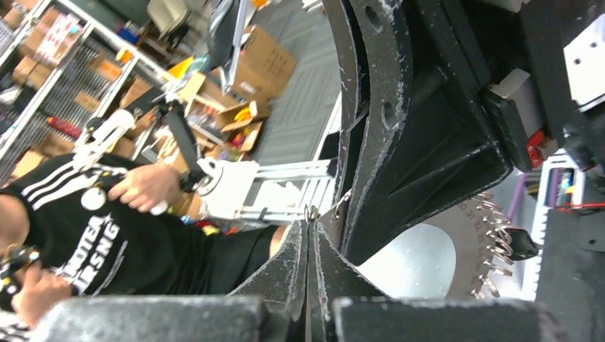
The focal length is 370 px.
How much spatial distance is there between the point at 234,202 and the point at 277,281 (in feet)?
2.715

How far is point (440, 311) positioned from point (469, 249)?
0.184m

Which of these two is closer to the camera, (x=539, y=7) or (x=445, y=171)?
(x=539, y=7)

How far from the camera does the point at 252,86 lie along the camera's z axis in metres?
3.047

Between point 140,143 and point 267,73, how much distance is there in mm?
1271

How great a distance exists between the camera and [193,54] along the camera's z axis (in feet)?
16.666

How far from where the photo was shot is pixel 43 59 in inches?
113.31

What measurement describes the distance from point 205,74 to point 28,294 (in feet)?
9.121

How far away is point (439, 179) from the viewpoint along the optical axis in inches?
6.02

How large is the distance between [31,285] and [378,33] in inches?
32.55

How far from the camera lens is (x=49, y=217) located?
2.668 feet

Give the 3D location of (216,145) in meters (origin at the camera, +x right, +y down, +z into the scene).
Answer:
(-0.692, -0.208, 3.042)

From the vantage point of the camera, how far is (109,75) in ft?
10.783

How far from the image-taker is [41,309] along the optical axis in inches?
27.06

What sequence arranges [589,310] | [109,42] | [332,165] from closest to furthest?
[589,310], [332,165], [109,42]

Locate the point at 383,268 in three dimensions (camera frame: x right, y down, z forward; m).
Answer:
(0.045, 0.054, 0.203)

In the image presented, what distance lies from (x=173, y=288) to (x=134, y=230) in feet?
0.575

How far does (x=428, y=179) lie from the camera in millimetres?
150

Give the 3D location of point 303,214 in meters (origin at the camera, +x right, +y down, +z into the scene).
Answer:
(0.003, 0.085, 0.717)

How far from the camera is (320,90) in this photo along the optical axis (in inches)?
103.92

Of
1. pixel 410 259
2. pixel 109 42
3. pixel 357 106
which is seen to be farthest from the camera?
pixel 109 42

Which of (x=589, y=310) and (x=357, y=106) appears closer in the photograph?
(x=357, y=106)

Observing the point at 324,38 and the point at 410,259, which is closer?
the point at 410,259
